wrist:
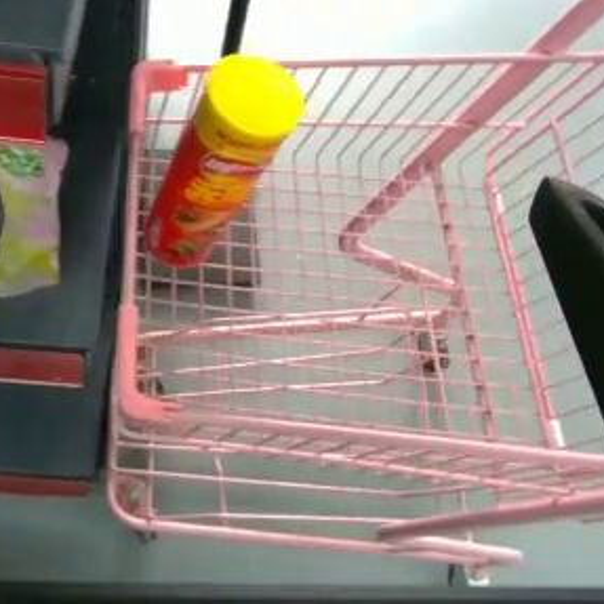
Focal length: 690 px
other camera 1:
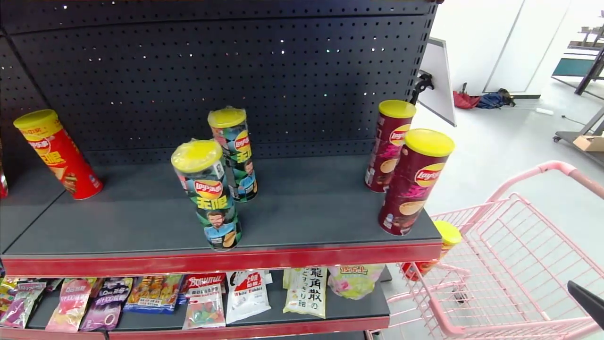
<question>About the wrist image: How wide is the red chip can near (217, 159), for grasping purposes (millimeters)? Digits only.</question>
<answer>63</answer>
